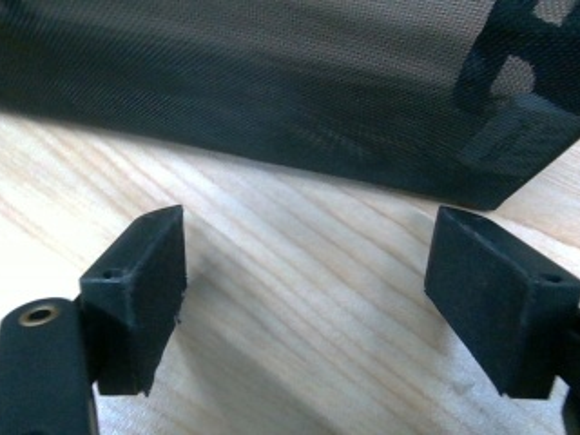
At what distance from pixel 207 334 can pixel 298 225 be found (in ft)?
0.129

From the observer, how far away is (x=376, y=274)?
0.358 feet

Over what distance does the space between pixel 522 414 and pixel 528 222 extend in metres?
0.053

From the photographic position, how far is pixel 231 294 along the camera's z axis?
105mm

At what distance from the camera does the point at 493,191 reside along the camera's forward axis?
10.8 cm

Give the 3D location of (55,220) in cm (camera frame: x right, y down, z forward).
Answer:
(-7.0, 0.1, 11.3)

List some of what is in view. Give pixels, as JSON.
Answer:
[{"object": "mesh wall", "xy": [247, 80]}]

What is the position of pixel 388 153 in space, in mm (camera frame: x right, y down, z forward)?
(26, -17, 104)

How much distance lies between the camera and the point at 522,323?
0.064 metres

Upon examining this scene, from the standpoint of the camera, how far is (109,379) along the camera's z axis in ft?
0.212

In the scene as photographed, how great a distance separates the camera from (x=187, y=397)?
9.2cm

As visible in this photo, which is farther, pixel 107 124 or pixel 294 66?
pixel 107 124

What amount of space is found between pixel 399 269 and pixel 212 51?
0.074 meters

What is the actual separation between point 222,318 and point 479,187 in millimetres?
76

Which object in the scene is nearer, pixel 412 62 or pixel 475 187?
pixel 412 62

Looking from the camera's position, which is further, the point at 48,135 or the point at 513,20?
the point at 48,135

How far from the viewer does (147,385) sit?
6.8 centimetres

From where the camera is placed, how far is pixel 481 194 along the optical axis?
0.362 feet
